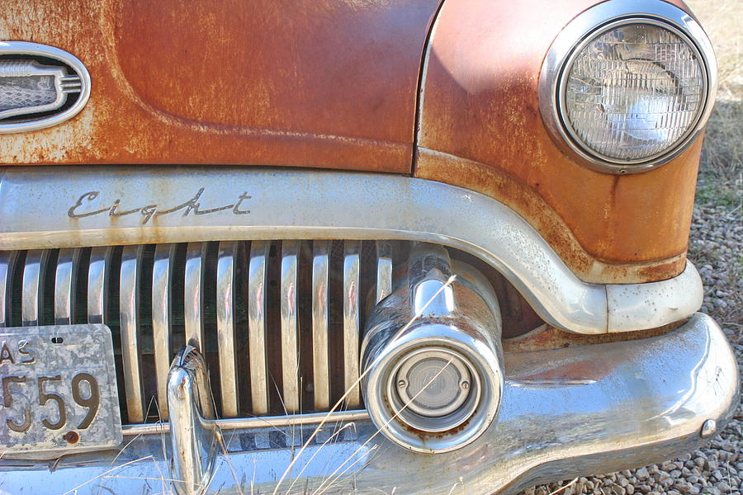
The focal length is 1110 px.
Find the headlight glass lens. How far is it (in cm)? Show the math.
Position in the image: (632, 93)
Edge pixels: (573, 136), (693, 49)
Size in pixels = √((693 − 573)² + (136 − 49)²) = 148 px
Actual size ≈ 16.2 cm
Depth = focal length × actual size / size in pixels = 1110 × 16.2 / 148 = 121.5 cm
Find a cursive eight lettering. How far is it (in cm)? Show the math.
Position in the image: (153, 207)
Edge pixels: (67, 212), (248, 210)
Size in pixels = √((248 − 67)² + (212 − 210)²) = 181 px
Actual size ≈ 20.4 cm
Depth = focal length × actual size / size in pixels = 1110 × 20.4 / 181 = 125.1 cm
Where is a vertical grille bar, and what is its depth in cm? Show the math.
Position in the image: (226, 326)
Edge pixels: (224, 243), (228, 417)
Size in pixels = √((228 − 224)² + (417 − 243)²) = 174 px
Actual size ≈ 20.3 cm
Depth = focal length × actual size / size in pixels = 1110 × 20.3 / 174 = 129.5 cm
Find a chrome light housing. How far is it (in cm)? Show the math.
Position in the image: (434, 356)
Edge pixels: (426, 450), (442, 249)
Size in pixels = √((442 − 426)² + (450 − 249)²) = 202 px
Actual size ≈ 22.9 cm
Depth = focal length × actual size / size in pixels = 1110 × 22.9 / 202 = 125.8 cm
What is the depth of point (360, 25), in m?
1.259
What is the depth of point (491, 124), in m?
1.251
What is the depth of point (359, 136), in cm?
126.0
